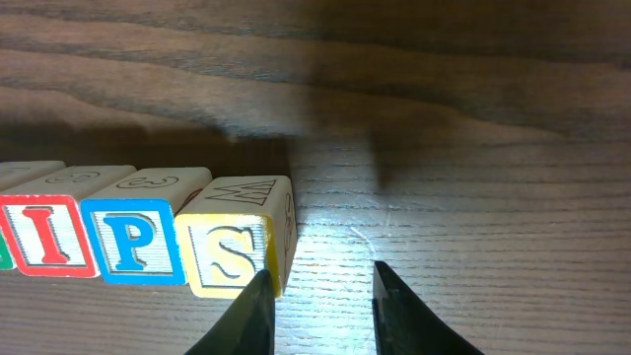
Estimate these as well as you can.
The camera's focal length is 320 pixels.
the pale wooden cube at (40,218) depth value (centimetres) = 9.8
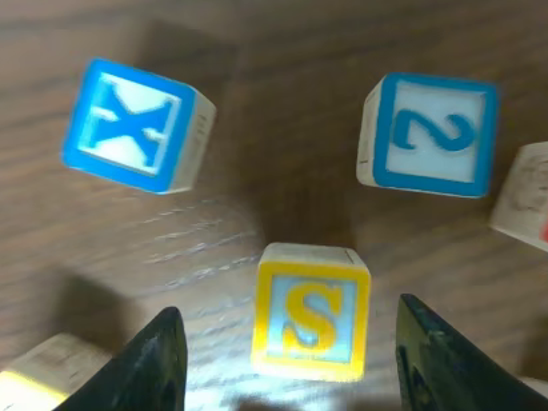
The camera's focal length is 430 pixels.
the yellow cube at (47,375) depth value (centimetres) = 12.3
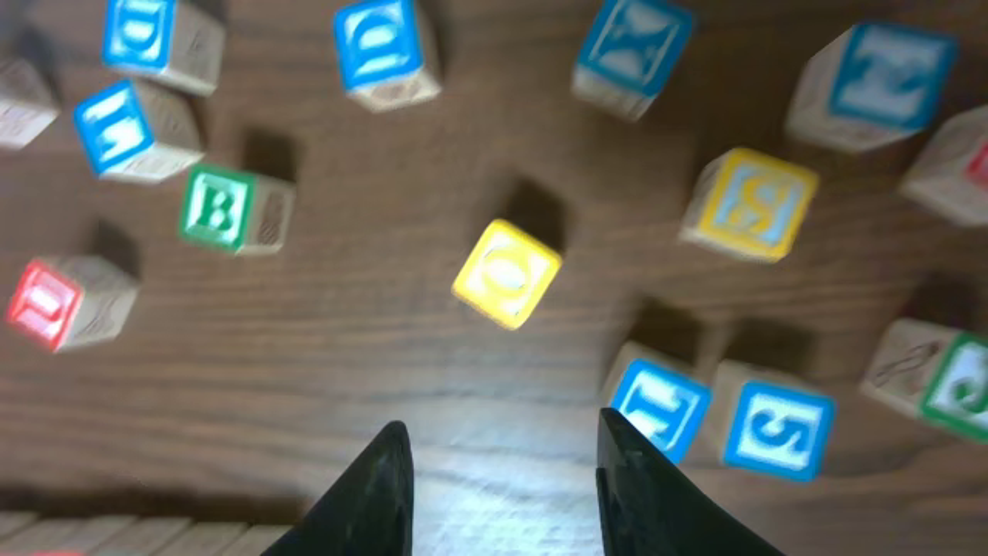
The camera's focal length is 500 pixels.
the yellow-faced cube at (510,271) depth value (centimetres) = 18.1
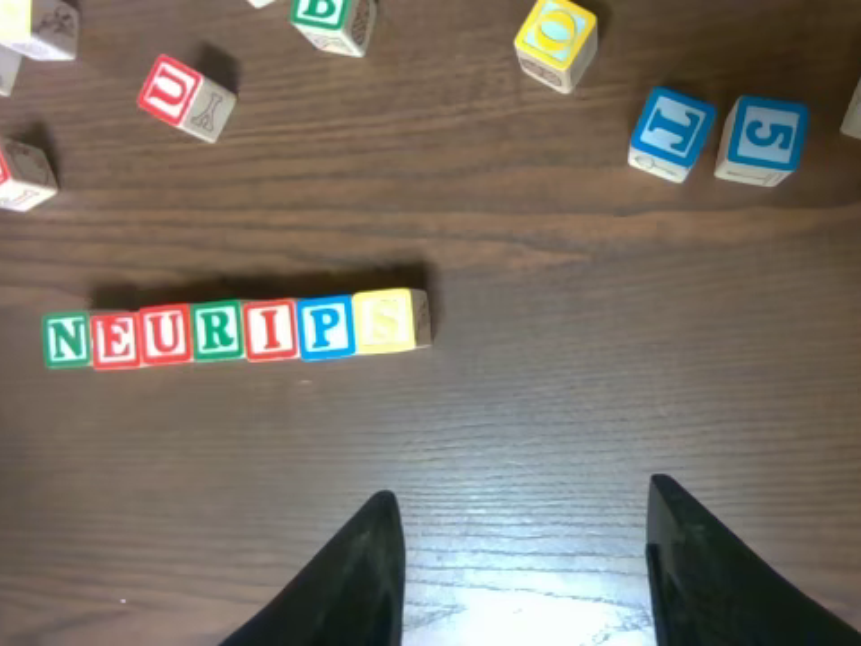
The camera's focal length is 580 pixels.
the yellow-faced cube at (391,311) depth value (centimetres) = 28.3
